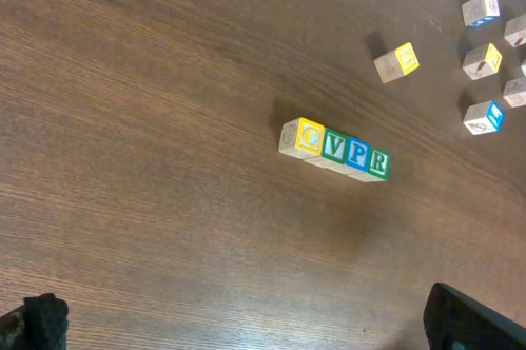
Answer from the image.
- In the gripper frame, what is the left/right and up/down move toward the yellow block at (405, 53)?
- right by 19.3 centimetres, up by 4.2 centimetres
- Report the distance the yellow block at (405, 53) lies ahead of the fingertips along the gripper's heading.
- around 34.6 centimetres
